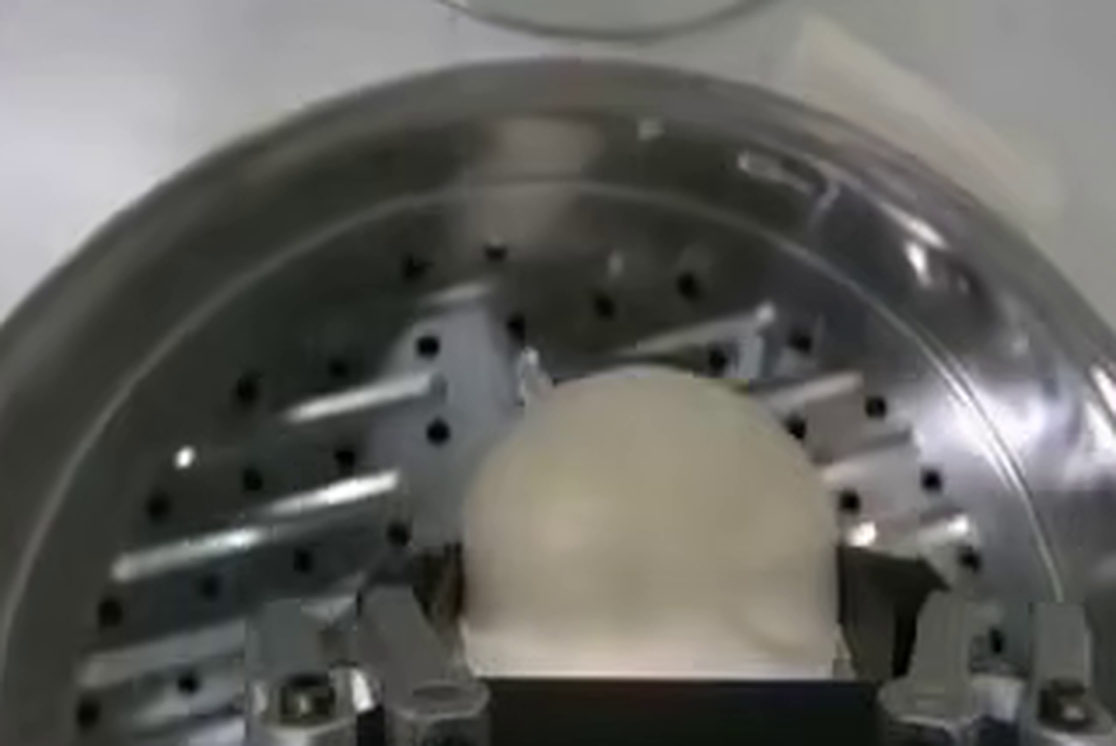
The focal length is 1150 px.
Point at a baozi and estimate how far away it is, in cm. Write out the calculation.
Pixel: (645, 527)
Edges: (463, 520), (834, 520)
Span in the image = 834 - 463 = 371 px
Physical span ~ 7.6 cm
Distance from the camera = focal length * physical span / span in the image = 1150 * 7.6 / 371 = 23.6 cm
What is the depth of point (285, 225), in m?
0.281
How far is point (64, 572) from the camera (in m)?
0.284
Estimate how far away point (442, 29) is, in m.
0.494
